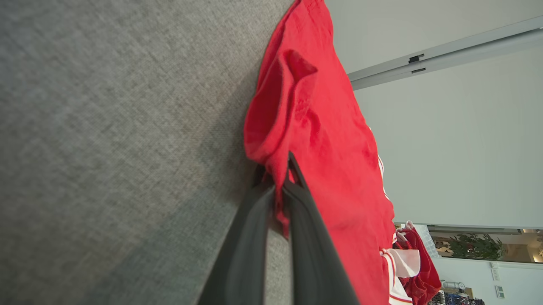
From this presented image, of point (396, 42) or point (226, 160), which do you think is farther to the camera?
point (396, 42)

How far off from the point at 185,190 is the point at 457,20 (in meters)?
0.655

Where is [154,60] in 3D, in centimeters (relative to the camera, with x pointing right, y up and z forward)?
(-4.1, 3.1, 7.1)

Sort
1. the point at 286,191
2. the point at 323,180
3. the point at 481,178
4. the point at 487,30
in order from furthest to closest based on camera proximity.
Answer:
the point at 481,178 → the point at 487,30 → the point at 323,180 → the point at 286,191

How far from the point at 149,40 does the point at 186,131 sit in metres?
0.033

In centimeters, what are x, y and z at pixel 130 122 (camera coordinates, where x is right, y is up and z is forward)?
(-4.4, 0.8, 6.4)

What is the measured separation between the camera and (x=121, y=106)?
0.205 ft

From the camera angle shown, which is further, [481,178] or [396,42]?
[481,178]

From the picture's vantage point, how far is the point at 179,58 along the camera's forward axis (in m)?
0.079

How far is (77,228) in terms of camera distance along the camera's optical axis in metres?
0.053

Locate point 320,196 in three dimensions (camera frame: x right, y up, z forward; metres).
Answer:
(0.032, -0.031, 0.136)

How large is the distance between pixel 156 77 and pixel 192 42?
0.078ft

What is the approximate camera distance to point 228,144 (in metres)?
0.094

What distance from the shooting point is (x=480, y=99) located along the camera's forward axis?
0.557 m

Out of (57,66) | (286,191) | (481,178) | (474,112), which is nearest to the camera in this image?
(57,66)

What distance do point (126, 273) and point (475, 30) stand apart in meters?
0.708

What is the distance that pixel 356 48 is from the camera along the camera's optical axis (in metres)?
0.562

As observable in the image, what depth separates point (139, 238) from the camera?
0.064 metres

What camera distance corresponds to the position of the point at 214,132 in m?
0.089

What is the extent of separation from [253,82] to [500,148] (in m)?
0.911

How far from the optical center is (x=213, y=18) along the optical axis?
9.5 cm

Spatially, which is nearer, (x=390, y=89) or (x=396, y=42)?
(x=396, y=42)

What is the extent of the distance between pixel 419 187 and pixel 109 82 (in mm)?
1074
